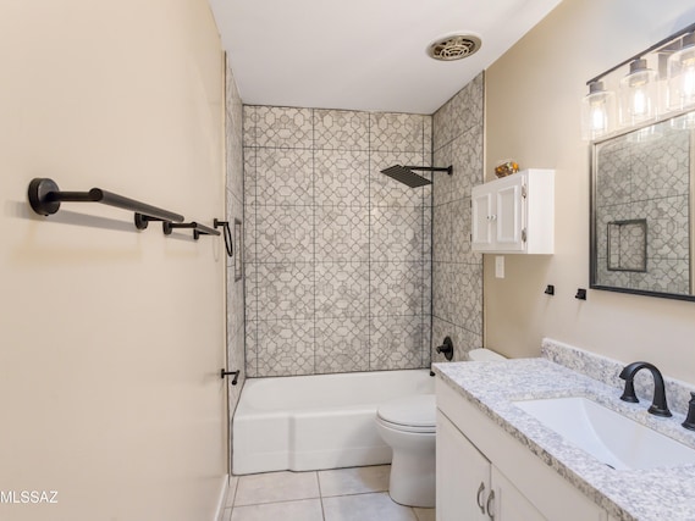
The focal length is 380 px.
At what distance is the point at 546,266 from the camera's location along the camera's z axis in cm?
181

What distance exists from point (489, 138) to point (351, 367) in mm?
1932

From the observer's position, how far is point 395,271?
311 cm

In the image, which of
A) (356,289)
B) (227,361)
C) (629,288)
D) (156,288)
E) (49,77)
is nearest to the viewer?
(49,77)

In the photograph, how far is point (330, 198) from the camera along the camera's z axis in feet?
9.83

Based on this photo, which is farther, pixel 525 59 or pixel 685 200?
pixel 525 59

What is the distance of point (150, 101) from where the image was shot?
3.24ft

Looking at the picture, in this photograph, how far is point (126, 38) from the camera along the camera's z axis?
32.9 inches

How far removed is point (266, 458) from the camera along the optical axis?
2.38 meters

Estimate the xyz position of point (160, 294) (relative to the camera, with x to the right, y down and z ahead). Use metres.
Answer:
(-0.53, 0.10, 1.08)

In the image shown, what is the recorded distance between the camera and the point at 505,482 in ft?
3.76

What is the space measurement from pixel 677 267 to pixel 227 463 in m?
2.33

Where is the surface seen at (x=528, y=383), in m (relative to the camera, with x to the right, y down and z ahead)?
(0.67, 0.46, 1.44)

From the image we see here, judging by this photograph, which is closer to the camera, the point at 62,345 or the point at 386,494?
the point at 62,345

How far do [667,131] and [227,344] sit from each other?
82.7 inches

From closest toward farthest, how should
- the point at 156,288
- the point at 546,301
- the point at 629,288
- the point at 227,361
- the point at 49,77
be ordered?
the point at 49,77 → the point at 156,288 → the point at 629,288 → the point at 546,301 → the point at 227,361

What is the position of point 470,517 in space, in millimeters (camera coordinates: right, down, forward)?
(429, 898, 1347)

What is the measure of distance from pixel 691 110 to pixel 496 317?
4.34 ft

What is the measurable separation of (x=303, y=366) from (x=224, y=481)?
1.04 m

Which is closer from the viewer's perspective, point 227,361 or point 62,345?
point 62,345

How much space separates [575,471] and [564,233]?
1.11 m

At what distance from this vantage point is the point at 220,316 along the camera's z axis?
2004 mm

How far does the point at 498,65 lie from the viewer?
7.15 feet
